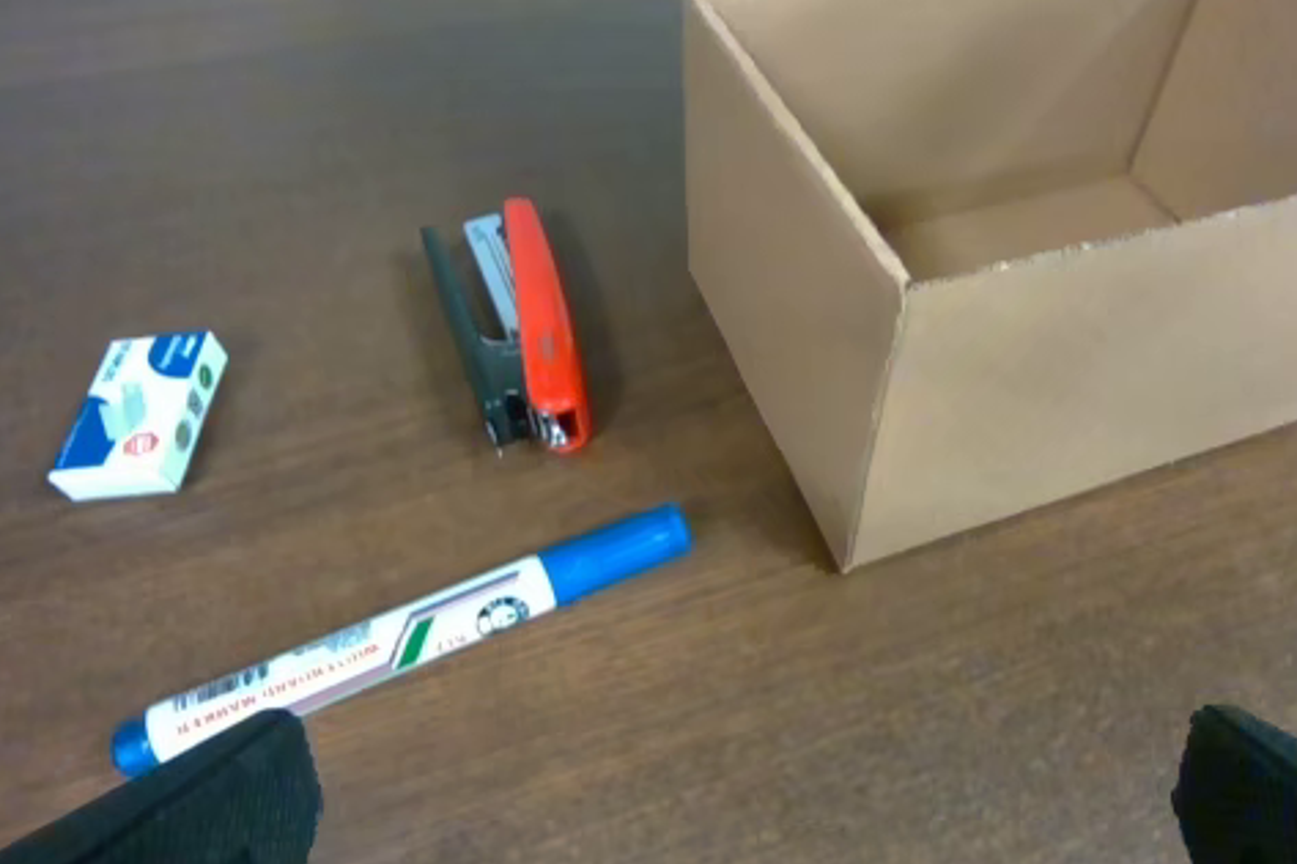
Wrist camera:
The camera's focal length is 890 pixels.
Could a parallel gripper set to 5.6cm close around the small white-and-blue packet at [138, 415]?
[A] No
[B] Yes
B

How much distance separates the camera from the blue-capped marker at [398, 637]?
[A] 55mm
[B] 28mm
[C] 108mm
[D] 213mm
D

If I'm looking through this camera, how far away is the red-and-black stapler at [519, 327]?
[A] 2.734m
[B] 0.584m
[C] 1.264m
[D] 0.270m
D

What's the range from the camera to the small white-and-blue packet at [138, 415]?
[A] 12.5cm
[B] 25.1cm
B

